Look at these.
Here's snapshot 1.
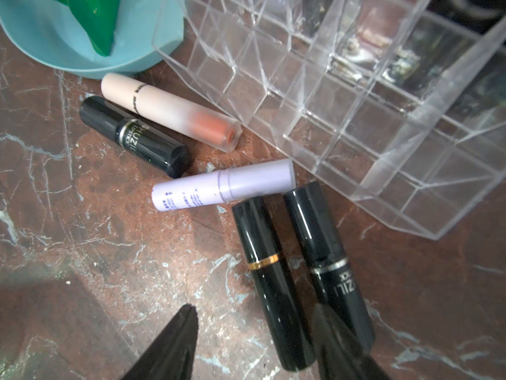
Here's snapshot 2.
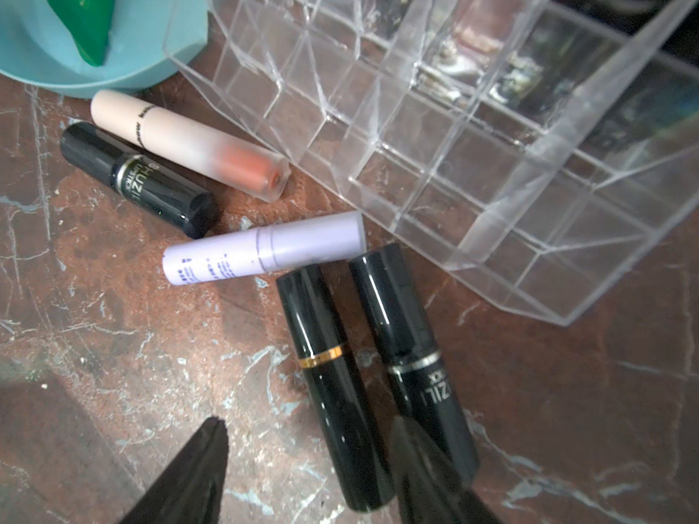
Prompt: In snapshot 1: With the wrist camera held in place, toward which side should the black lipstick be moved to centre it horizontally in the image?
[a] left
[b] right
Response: [b] right

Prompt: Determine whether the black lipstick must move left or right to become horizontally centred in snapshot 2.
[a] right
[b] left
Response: [a] right

